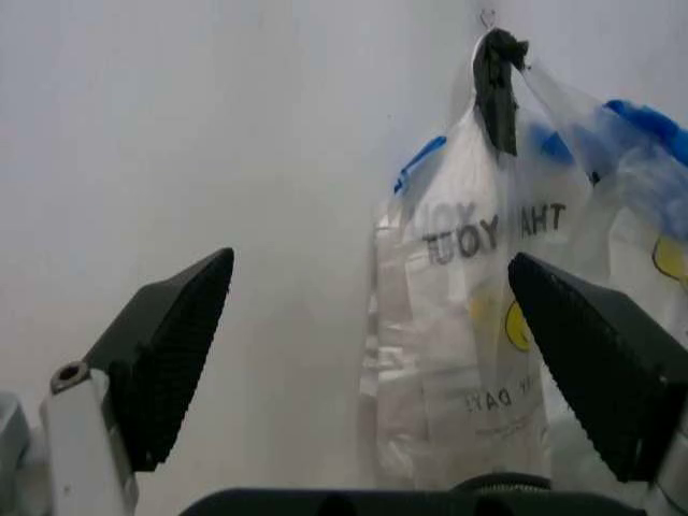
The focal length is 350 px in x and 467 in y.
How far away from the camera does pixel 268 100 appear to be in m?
0.423

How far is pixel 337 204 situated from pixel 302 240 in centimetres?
5.7

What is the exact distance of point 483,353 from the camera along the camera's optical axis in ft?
1.397

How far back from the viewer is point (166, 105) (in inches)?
15.95

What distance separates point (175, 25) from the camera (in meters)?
0.394

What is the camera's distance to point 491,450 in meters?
0.440

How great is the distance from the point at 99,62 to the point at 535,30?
546mm

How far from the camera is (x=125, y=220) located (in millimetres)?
418

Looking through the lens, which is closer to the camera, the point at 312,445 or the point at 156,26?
the point at 156,26

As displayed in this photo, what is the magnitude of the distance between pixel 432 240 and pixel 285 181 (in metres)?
0.195

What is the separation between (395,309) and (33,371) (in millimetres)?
456

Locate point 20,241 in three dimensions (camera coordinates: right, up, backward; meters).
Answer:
(-0.373, 0.016, -0.402)

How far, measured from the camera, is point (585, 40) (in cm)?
47.9

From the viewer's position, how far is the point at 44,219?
1.322ft

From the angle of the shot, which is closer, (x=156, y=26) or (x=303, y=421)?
(x=156, y=26)

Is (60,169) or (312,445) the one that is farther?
(312,445)

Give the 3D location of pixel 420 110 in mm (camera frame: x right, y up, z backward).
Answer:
(106, 147, -455)

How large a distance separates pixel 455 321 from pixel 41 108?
0.514 meters

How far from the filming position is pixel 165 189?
1.376ft

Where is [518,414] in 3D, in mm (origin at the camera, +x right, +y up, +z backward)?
(245, -159, -471)

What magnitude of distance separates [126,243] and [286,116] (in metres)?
0.228
